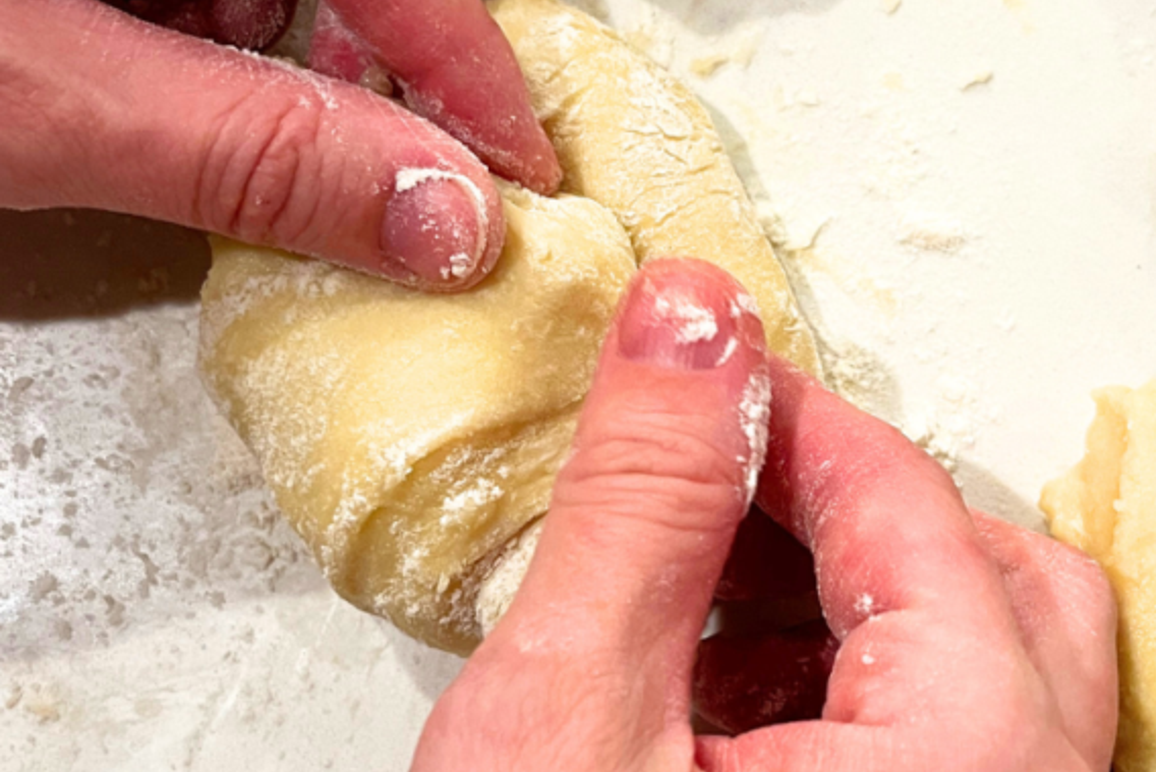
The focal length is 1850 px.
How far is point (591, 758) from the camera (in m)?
0.191
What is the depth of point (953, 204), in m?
0.285
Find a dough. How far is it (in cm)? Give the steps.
Position in the image: (479, 361)
Endpoints: (302, 536), (690, 98)
Apparent size = √((690 - 302)² + (536 - 98)²) = 585 px
Real size ≈ 7.7 cm
Distance from the camera = focal length × real size / apparent size = 1850 × 7.7 / 585 = 24.4 cm
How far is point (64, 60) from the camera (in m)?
0.224
